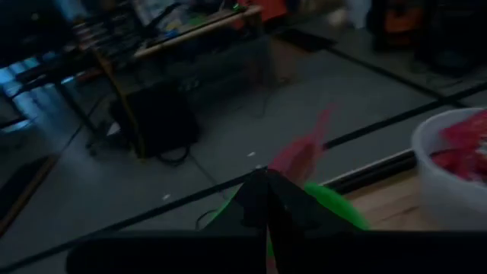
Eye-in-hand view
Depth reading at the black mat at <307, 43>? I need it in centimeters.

~351.4 cm

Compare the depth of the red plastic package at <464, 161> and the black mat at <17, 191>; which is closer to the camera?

The red plastic package

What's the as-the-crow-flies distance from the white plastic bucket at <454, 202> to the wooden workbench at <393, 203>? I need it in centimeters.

~11.3 cm

